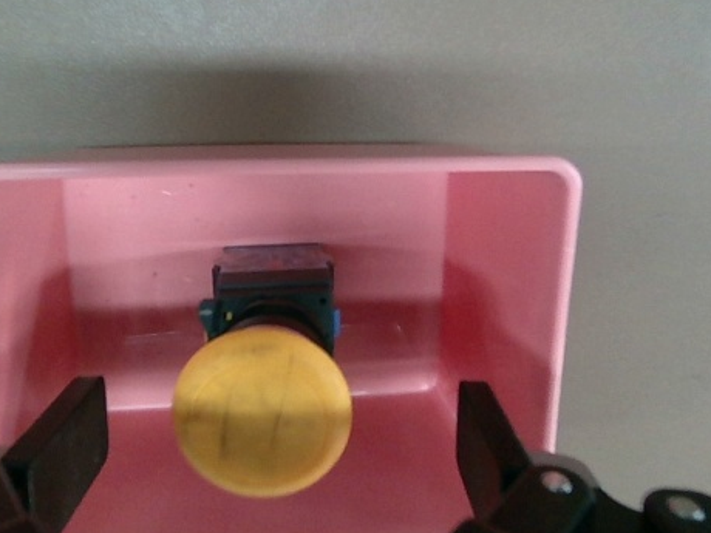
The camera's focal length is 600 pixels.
1. How much distance separates the camera from the pink tray (cm)? Return JSON.
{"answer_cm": 18.7}
2. Range to the yellow cap (cm)? Return JSON.
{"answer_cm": 12.3}
3. How broad is the yellow cap (cm)? Return JSON.
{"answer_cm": 3.7}
